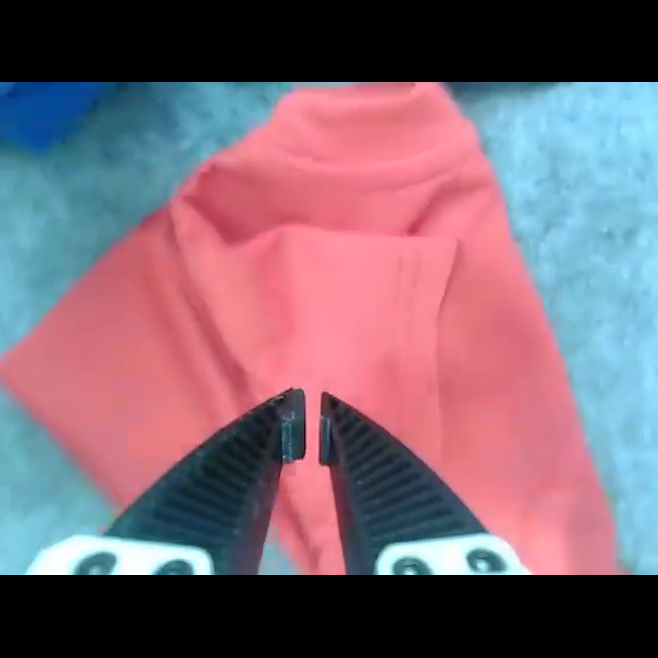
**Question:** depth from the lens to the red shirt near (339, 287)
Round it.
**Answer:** Approximately 18 cm.

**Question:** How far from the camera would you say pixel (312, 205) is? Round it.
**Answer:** Maybe 17 cm.

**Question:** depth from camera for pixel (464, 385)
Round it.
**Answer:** Depth: 19 cm.

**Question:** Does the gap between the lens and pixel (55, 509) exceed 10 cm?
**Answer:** yes

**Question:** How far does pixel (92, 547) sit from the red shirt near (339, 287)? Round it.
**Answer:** The distance is about 12 cm.

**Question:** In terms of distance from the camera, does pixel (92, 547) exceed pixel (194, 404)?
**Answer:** no

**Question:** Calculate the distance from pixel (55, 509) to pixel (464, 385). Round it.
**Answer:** Approximately 18 cm.

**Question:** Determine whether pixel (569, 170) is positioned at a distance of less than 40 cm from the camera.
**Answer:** yes

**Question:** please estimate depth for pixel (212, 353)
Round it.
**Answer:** Estimated at 18 cm.

